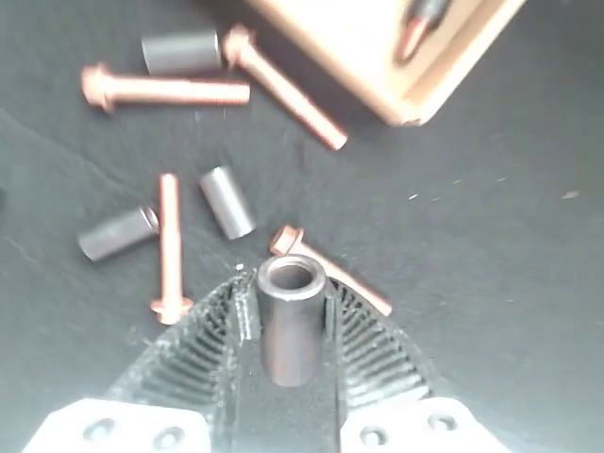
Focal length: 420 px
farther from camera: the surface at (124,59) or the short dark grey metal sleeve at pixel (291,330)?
surface at (124,59)

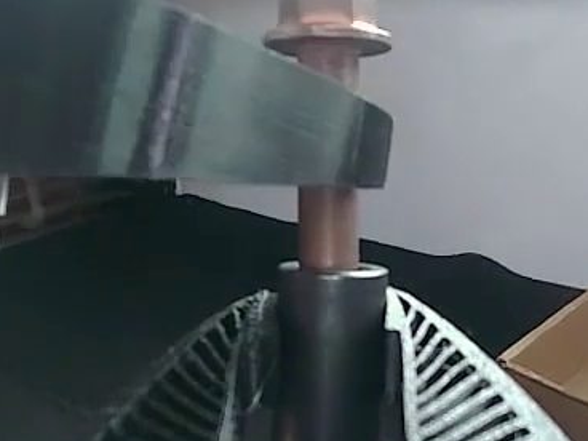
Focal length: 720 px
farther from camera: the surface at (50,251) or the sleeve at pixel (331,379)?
surface at (50,251)

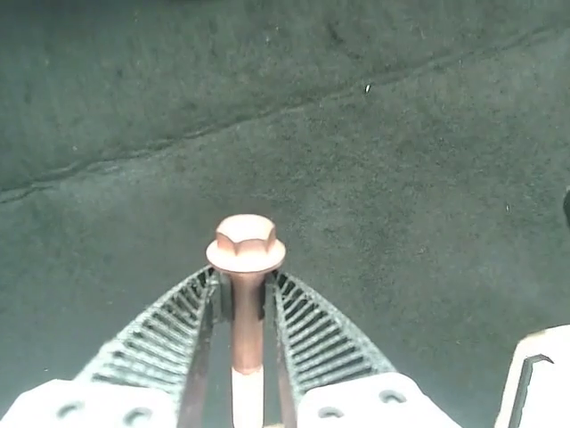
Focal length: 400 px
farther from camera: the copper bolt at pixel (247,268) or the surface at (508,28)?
surface at (508,28)

